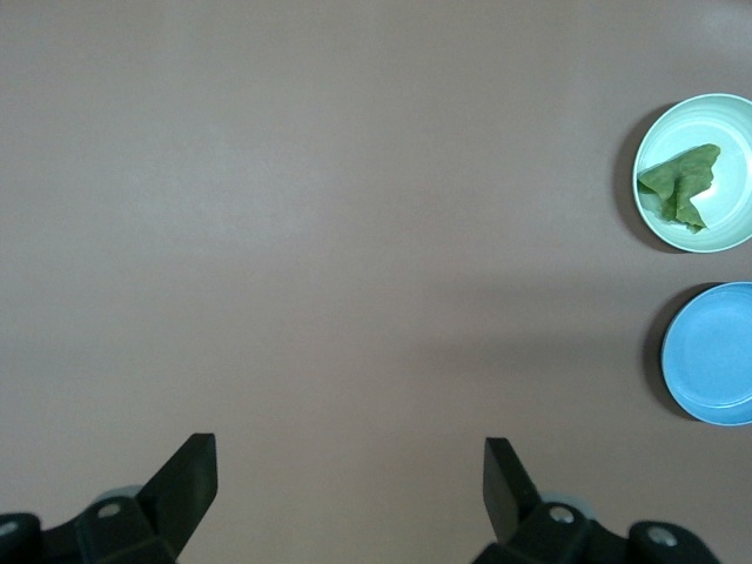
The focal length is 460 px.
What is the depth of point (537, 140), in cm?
59.1
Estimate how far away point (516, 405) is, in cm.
62.9
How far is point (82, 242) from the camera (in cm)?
59.4
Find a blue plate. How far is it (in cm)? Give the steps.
Location: (711, 351)
Edge pixels: (706, 290), (706, 422)
Size in the image = 422 - 290 = 132 px
Real size ~ 18.2 cm
Depth = focal length * real size / size in the image = 460 * 18.2 / 132 = 63.4 cm
